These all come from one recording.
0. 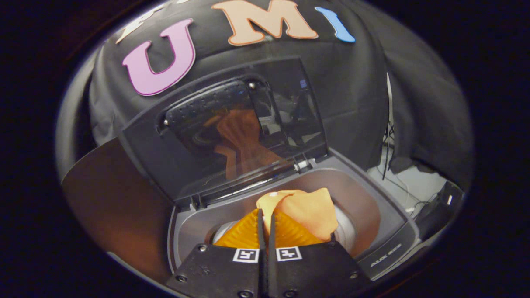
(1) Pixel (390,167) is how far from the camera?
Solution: Approximately 83.0 centimetres.
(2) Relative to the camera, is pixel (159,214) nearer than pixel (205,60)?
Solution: Yep.
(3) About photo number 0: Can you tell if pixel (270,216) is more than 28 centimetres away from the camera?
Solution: Nope.
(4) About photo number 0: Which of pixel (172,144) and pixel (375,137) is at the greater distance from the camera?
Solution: It's pixel (375,137).
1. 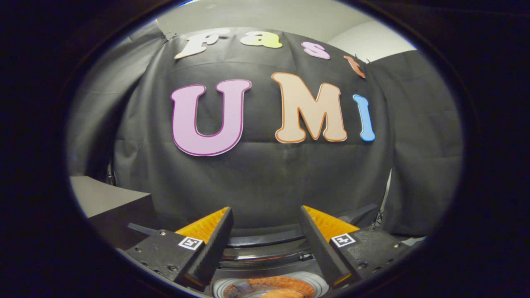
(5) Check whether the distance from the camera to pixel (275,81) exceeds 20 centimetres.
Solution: Yep.
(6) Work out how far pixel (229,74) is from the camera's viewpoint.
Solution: It's 40.2 centimetres away.
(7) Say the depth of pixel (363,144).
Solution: I'd estimate 51.6 centimetres.
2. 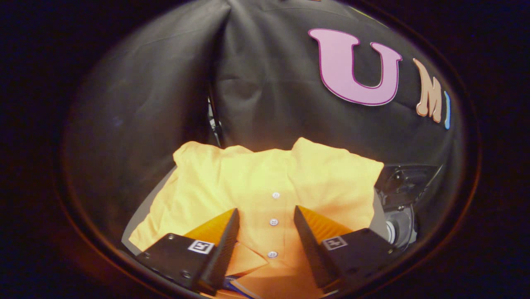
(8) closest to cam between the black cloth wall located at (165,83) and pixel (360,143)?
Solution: The black cloth wall located at (165,83) is closest.
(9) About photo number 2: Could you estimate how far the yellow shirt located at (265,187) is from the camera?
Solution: About 15.5 centimetres.
